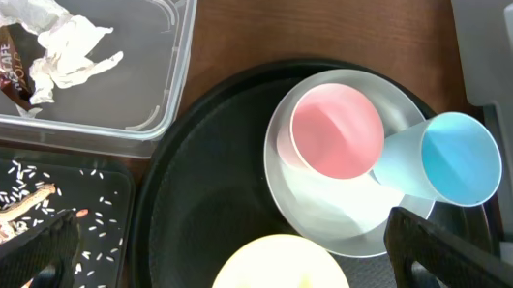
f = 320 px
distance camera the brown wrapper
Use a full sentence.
The brown wrapper appears at a camera distance of 27.0 cm.
